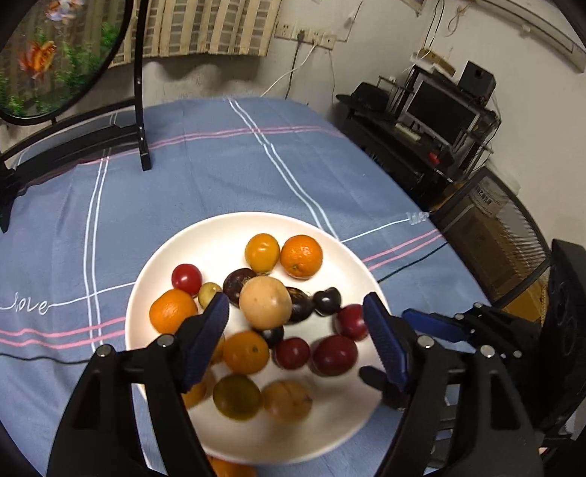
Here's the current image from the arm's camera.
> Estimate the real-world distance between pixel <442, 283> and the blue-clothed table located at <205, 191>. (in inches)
That's roughly 15.0 inches.
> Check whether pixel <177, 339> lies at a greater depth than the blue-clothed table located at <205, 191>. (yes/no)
No
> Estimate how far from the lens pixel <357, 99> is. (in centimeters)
About 101.8 centimeters.
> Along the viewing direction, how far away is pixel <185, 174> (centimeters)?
Approximately 32.0 centimeters.
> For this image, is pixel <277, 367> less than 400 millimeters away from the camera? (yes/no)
Yes
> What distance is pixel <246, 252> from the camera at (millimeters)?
Close to 231 millimeters.
